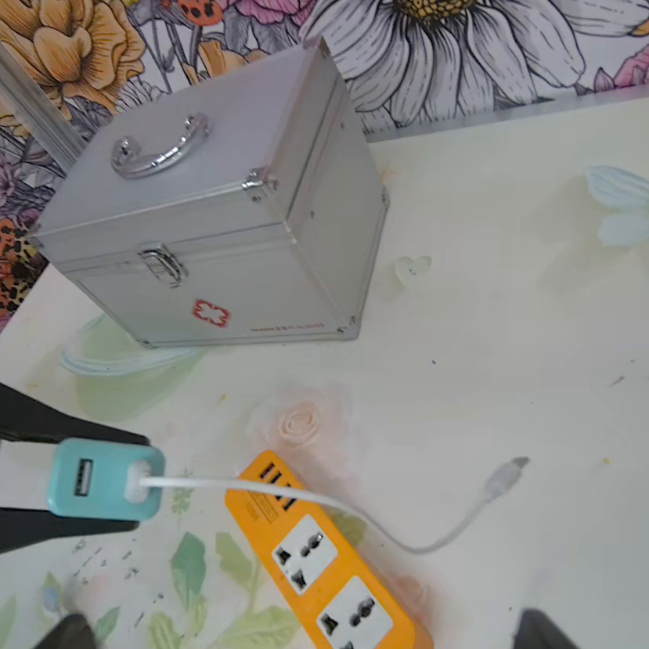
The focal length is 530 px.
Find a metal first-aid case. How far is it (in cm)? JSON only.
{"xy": [213, 216], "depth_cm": 37.7}
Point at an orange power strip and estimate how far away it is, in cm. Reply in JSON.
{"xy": [369, 636], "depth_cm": 28.5}
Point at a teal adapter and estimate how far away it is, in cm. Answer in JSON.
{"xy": [98, 470], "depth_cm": 20.6}
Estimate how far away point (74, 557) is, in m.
0.452
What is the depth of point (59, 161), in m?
0.833
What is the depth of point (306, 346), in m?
0.467
